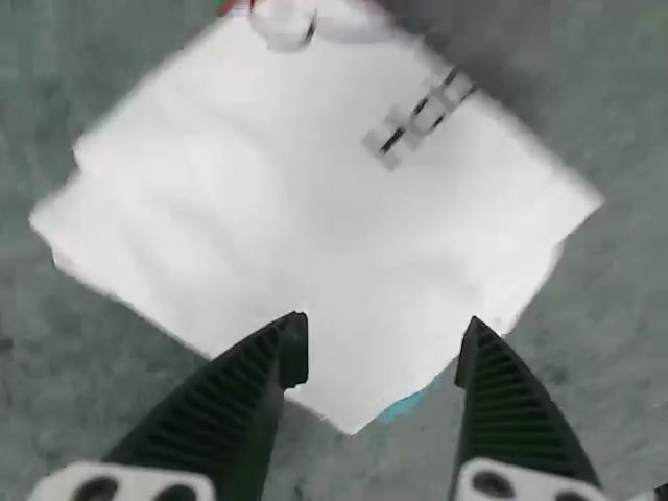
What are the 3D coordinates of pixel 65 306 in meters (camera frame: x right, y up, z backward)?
(-0.146, -0.029, -0.248)

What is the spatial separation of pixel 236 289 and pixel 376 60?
0.113m

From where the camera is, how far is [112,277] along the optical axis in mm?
179

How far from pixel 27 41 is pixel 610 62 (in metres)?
0.330

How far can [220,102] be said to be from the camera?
192 mm

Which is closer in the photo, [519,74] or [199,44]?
[199,44]

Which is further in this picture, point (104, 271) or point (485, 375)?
point (104, 271)

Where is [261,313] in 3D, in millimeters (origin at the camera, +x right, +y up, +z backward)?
(-34, -25, -191)

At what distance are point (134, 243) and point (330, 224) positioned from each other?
7.6cm

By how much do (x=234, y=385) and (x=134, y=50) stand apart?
217 mm

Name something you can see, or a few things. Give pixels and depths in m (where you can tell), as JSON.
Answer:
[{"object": "white shirt", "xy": [313, 210], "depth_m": 0.195}, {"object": "teal shirt", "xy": [403, 409]}]

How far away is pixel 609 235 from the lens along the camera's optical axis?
11.69 inches

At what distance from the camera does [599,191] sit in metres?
0.295

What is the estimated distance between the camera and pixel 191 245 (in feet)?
0.603

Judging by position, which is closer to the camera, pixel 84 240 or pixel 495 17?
pixel 84 240

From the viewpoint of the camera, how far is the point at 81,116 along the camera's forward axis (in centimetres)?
24.4

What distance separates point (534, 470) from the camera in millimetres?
78

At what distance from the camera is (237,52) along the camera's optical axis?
195mm
